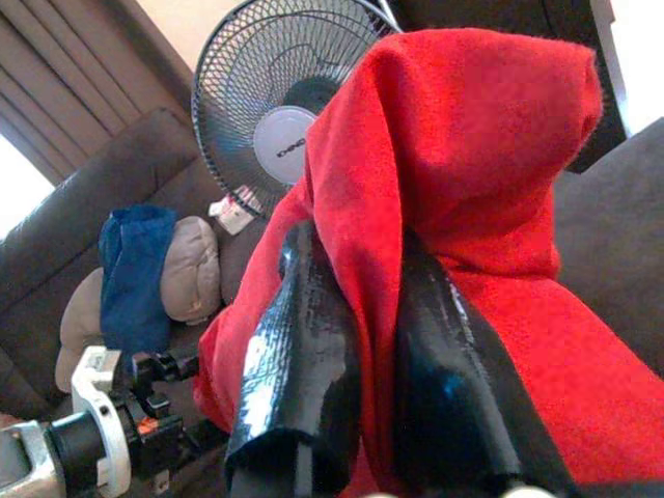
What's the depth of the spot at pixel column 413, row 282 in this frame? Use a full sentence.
Looking through the camera, the spot at pixel column 413, row 282 is about 2.5 in away.

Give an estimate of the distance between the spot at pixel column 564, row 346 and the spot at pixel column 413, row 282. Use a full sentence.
In the real scene, the spot at pixel column 564, row 346 and the spot at pixel column 413, row 282 are separated by 1.7 in, point to point.

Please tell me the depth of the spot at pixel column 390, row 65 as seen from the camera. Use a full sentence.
In camera coordinates, the spot at pixel column 390, row 65 has a depth of 2.8 in.

